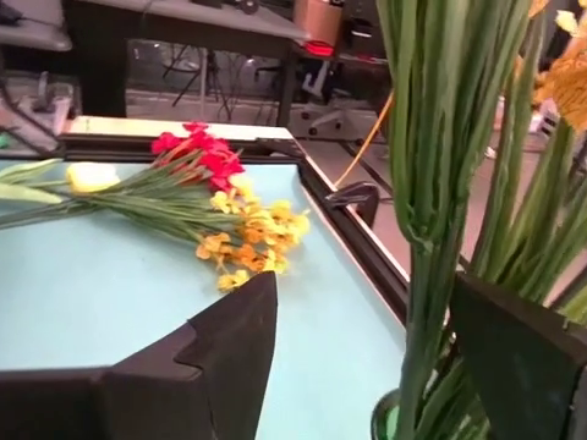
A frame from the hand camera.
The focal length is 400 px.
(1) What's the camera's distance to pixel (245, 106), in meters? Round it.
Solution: The depth is 3.18 meters.
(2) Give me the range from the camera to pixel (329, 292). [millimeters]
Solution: Depth: 353 millimeters.
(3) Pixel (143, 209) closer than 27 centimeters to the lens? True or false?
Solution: false
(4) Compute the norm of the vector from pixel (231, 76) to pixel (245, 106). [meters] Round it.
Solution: Estimated: 0.26 meters.
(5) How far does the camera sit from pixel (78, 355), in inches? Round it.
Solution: 11 inches.
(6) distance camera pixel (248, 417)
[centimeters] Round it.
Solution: Maybe 8 centimeters.
